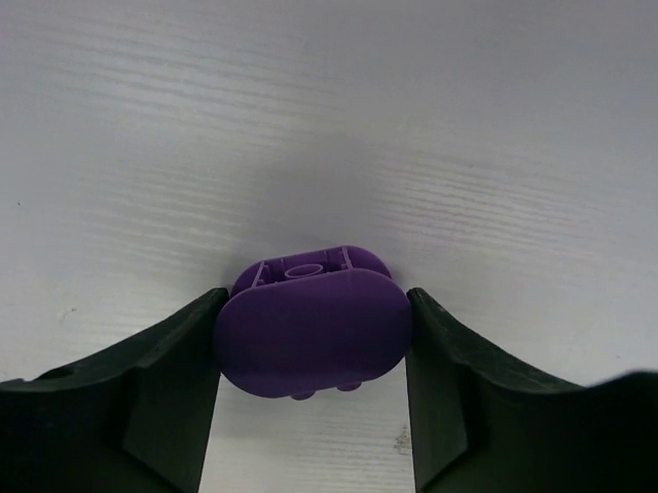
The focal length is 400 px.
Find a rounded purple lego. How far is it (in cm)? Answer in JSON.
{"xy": [308, 334], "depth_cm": 11.9}
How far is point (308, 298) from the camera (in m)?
0.119
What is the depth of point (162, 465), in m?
0.089
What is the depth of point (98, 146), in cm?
13.3
